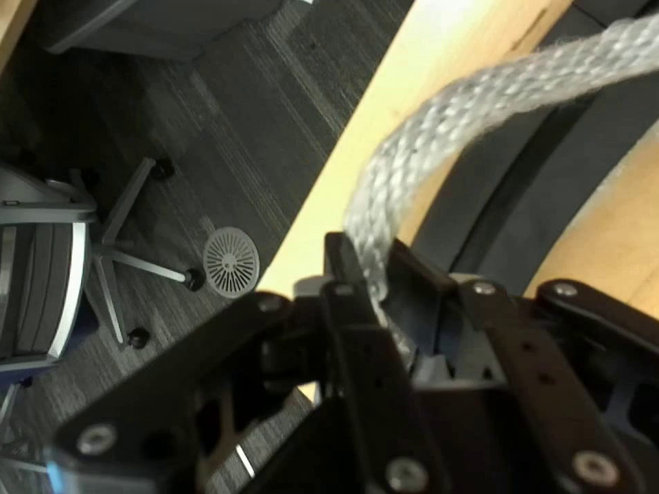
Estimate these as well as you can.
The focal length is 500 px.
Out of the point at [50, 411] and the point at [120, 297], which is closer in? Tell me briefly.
The closer one is the point at [120, 297].

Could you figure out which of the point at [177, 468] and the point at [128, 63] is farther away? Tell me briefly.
That's the point at [128, 63].

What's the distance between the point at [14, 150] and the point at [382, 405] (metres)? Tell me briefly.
It's about 2.50 m.

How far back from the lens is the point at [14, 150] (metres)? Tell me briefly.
Roughly 2.11 m.

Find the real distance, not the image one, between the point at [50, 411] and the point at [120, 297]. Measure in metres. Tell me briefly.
Looks like 0.78 m.

